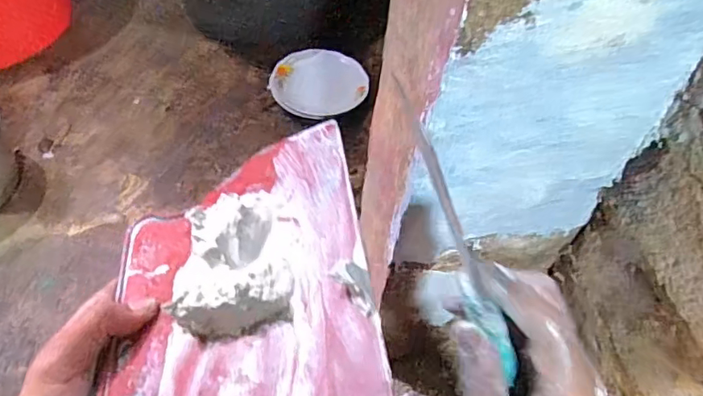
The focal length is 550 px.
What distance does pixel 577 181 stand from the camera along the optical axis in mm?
503

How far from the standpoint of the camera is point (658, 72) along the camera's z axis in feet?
1.304

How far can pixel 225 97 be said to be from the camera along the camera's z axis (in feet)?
4.089

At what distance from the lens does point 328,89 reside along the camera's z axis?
119.7cm

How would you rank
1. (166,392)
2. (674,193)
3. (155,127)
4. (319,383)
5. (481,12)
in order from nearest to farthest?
(319,383) → (166,392) → (481,12) → (674,193) → (155,127)

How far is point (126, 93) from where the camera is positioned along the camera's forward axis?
47.89 inches

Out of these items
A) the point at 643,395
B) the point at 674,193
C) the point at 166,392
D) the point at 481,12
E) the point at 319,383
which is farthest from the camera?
the point at 643,395

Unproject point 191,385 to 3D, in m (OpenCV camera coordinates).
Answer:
(-0.071, 0.083, 0.237)

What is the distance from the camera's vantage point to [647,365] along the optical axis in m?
0.502

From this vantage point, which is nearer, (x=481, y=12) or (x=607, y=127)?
(x=481, y=12)

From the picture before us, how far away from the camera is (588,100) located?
41.0 cm

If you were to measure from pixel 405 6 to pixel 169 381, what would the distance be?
0.313 meters

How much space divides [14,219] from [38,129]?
0.749 feet

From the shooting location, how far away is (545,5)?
31.7cm

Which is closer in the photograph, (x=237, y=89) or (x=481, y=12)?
(x=481, y=12)

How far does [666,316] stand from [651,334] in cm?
3.3

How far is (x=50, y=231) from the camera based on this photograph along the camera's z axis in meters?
0.940

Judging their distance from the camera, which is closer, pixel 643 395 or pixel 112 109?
pixel 643 395

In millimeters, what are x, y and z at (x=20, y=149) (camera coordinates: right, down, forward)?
(-682, -99, 1061)

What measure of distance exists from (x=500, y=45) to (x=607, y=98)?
0.121 meters

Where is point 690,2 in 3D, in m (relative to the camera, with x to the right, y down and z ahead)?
(0.201, -0.117, 0.346)

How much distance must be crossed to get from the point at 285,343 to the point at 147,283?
0.107 meters

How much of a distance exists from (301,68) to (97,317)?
102.1 centimetres
